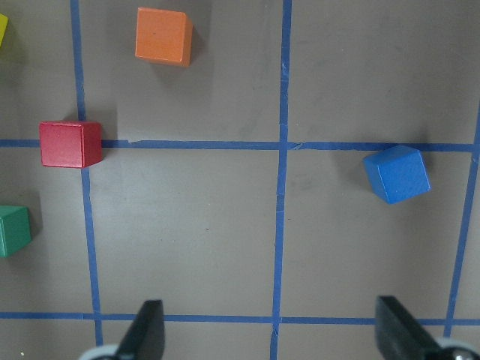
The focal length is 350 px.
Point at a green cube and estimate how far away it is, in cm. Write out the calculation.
Position in the image: (16, 236)
Endpoints: (15, 206), (15, 251)
Apparent size = 251 - 206 = 45 px
True size ≈ 5.5 cm
Depth = focal length × true size / apparent size = 350 × 5.5 / 45 = 42.8 cm
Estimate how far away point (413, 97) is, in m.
0.411
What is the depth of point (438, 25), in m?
0.394
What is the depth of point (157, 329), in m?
0.135
